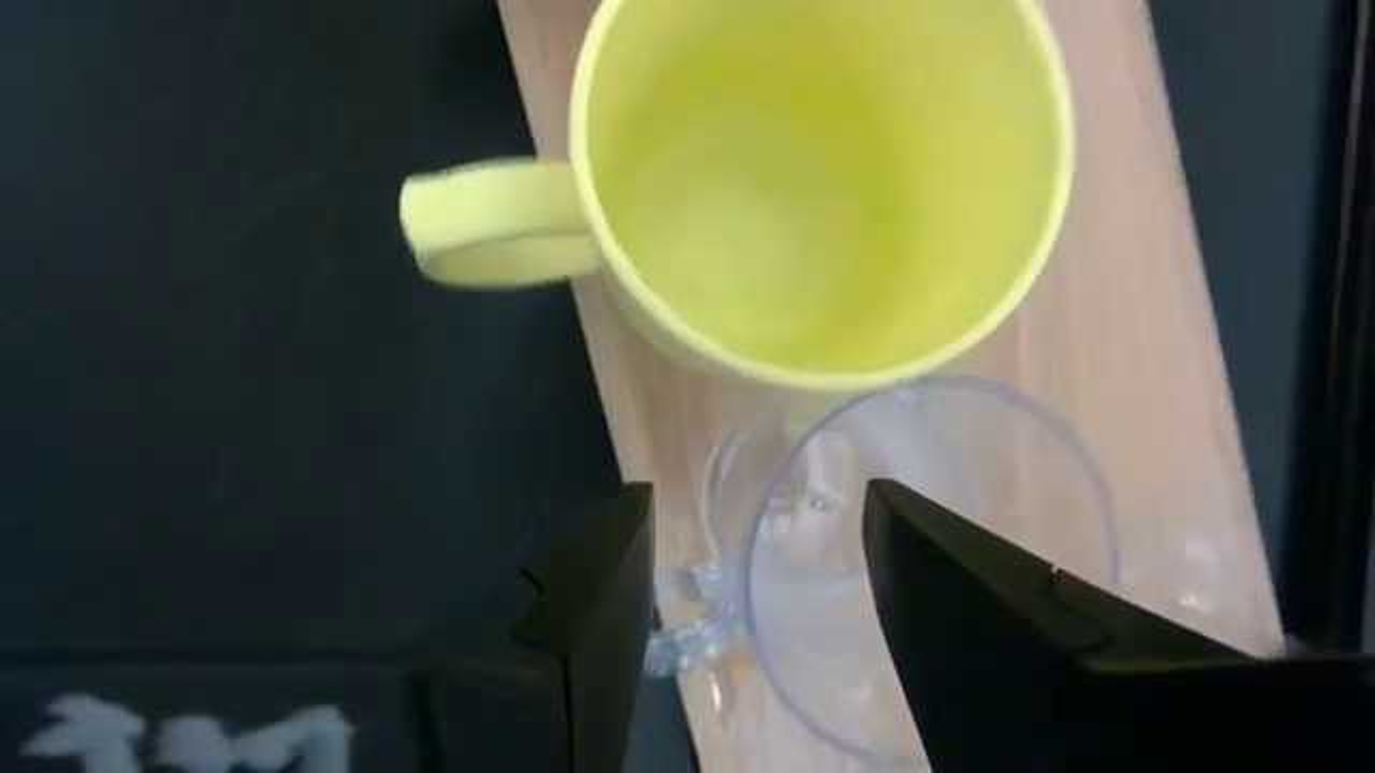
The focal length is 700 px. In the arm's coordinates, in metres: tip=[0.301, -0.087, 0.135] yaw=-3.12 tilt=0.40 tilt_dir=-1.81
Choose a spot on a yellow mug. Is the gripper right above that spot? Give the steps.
Yellow mug: pixel (828, 159)
Going straight down, the gripper lands at: (690, 458)
Error right in the picture ≈ 0.035 m
Error up in the picture ≈ 0.082 m
Picture right, in the arm's axes = (cos(yaw), sin(yaw)) = (cos(-3.12), sin(-3.12)) = (-1.000, -0.022)
Picture up, in the arm's axes = (-sin(yaw), cos(yaw)) = (0.022, -1.000)
Move = error right · picture right + error up · picture up = 0.035 · (-1.000, -0.022) + 0.082 · (0.022, -1.000) = (-0.033, -0.083) m
Goal = tip + move = (0.301, -0.087) + (-0.033, -0.083) = (0.268, -0.170) m
Length of the move = √((-0.033)² + (-0.083)²) = 0.089 m
Lined up (within 0.02 m)? 0.089 ≥ 0.02, so no
